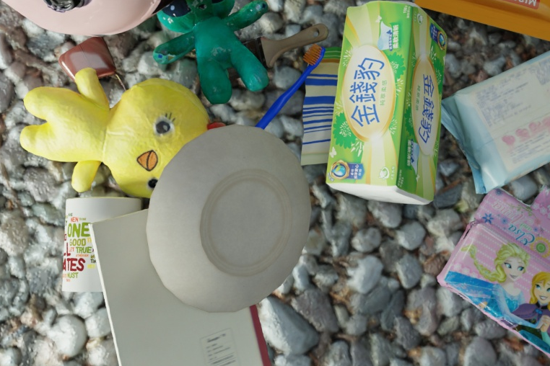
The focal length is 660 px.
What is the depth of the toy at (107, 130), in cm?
67.3
